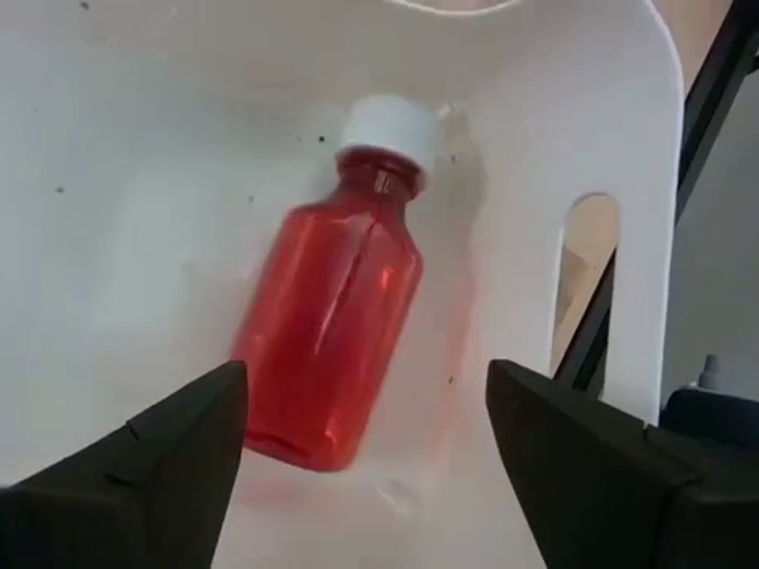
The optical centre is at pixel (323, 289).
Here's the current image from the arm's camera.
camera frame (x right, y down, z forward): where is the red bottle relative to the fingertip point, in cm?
(-0.5, -2.4, 3.1)
